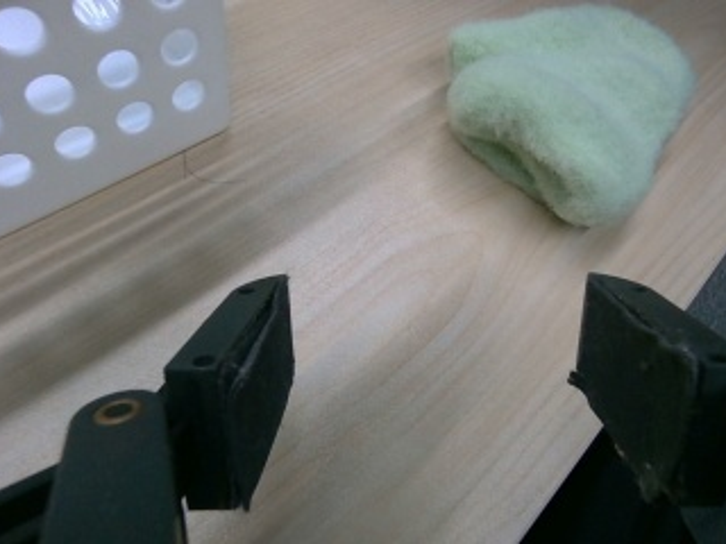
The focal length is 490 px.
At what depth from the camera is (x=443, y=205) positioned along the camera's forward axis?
15.6 centimetres

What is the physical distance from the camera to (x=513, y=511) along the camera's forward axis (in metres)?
0.115

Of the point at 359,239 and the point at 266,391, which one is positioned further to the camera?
the point at 359,239

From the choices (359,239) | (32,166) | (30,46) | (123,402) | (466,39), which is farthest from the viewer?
(466,39)

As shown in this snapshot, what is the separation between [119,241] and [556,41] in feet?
0.518

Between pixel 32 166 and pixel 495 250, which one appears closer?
pixel 32 166

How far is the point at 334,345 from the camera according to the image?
5.10 inches

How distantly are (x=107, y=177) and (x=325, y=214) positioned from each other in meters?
0.059

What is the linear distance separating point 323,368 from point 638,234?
4.59 inches

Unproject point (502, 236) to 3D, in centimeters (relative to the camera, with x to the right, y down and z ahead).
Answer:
(4.4, -1.1, 15.4)

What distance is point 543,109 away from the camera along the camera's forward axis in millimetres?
148

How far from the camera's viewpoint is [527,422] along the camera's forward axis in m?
0.126

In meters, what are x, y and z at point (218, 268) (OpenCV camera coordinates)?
(-0.038, -0.001, 0.136)

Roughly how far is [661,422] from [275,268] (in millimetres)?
99

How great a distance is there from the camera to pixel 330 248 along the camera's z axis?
0.143m

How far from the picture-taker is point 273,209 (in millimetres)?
147

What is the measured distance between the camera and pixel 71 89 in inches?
4.36

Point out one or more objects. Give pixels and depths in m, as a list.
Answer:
- basket (66, 112): 0.114 m
